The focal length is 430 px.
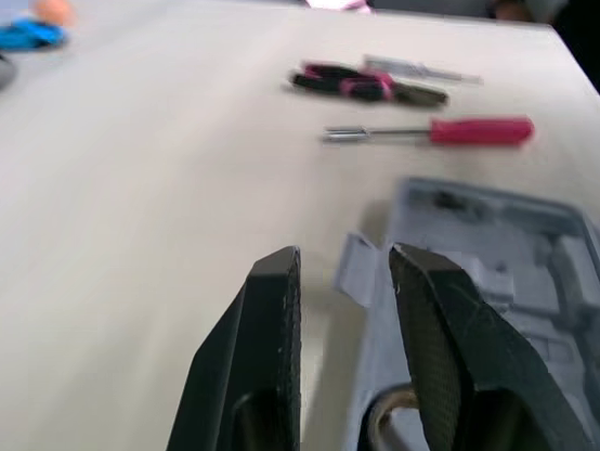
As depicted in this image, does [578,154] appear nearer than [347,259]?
No

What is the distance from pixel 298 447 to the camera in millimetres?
69

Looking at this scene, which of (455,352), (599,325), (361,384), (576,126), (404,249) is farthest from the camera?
(576,126)

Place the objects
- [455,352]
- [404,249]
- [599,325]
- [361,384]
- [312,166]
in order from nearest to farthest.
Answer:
[455,352] → [404,249] → [361,384] → [599,325] → [312,166]

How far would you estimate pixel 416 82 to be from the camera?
44.9cm

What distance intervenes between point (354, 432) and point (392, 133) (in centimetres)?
26.4

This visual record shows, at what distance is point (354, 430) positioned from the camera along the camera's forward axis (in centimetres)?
15.5

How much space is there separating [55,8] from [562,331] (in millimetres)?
667

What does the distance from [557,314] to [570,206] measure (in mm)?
87

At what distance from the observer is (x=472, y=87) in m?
0.441

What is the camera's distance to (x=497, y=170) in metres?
0.325

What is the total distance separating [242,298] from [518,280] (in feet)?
0.633

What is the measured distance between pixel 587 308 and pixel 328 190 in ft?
0.537

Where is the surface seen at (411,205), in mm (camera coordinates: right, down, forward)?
(71, -13, 267)

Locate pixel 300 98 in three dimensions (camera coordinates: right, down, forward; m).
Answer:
(0.002, -0.125, 0.413)

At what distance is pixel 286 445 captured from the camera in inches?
2.42

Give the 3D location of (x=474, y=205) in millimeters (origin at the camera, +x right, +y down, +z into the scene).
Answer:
(113, -13, 270)

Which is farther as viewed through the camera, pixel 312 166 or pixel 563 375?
pixel 312 166

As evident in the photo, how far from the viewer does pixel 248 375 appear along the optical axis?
0.061 metres

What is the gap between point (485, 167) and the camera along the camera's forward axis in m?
0.326

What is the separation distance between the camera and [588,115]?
40.1cm

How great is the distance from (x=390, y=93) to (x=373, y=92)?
1.8 cm
